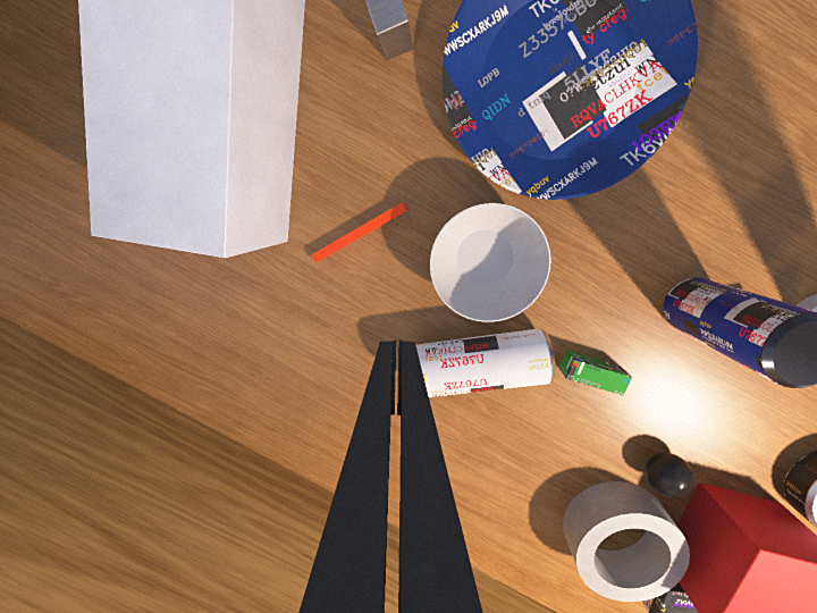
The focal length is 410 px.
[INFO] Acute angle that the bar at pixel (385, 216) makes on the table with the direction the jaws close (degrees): 31
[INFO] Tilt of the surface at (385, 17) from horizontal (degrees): 0
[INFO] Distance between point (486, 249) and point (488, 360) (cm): 10.7
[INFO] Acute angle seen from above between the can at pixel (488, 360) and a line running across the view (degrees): 10
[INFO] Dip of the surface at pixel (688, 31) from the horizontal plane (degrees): 33
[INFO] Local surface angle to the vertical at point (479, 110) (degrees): 60
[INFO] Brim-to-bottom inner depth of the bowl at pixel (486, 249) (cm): 4.2
